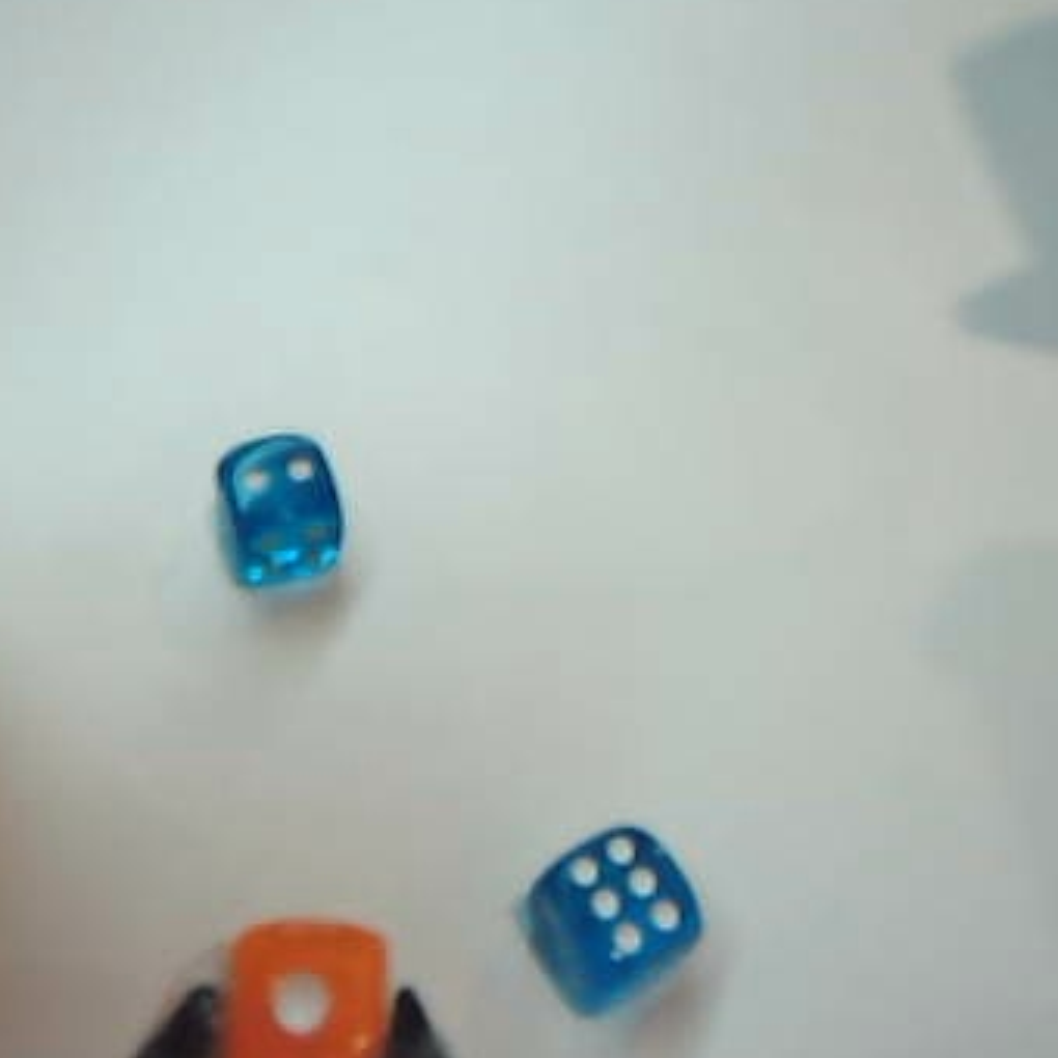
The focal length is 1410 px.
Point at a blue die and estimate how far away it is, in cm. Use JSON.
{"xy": [614, 913], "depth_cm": 12.2}
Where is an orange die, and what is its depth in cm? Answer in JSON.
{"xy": [309, 981], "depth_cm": 10.2}
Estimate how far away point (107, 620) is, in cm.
14.8
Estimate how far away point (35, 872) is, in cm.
13.2
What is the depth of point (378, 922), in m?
0.13
